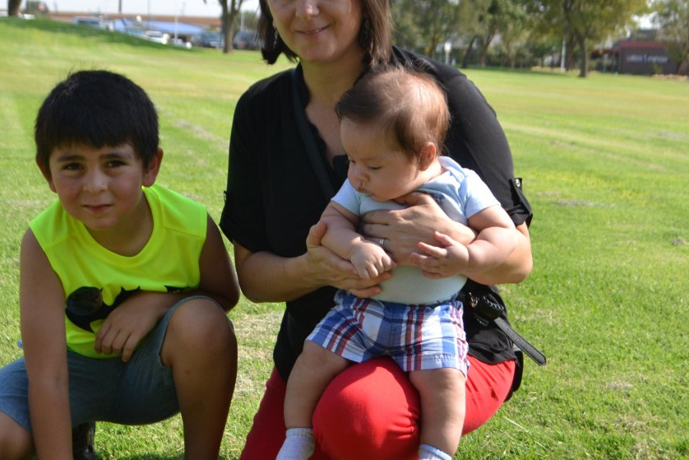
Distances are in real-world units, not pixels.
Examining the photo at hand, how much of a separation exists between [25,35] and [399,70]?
4132 cm

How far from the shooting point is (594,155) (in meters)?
11.7

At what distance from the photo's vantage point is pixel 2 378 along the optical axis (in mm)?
2691

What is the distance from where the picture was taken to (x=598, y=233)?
22.2 ft

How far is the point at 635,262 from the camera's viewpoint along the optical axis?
232 inches

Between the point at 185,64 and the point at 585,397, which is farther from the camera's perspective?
the point at 185,64

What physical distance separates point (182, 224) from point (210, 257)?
0.43 feet

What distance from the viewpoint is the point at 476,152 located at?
2.66 m

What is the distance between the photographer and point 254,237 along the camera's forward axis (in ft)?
9.63

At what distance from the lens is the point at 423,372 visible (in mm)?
2393

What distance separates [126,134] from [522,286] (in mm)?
3205

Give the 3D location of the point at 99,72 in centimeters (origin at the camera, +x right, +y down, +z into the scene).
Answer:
(-72, -46, 268)

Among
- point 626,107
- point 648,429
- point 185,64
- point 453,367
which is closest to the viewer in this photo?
point 453,367

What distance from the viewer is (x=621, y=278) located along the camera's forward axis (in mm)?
5438

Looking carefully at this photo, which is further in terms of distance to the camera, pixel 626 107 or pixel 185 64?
pixel 185 64

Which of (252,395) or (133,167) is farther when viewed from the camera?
(252,395)

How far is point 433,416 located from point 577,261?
370cm

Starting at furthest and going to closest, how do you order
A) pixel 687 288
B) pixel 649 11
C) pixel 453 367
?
pixel 649 11, pixel 687 288, pixel 453 367

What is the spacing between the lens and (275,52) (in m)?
2.91

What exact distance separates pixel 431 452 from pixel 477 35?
65.6m

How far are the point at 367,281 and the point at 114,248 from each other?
0.82 metres

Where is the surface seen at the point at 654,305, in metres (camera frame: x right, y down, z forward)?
(1.62, 0.39, 4.92)

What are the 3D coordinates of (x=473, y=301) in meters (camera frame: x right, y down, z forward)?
(0.37, 0.20, 2.68)
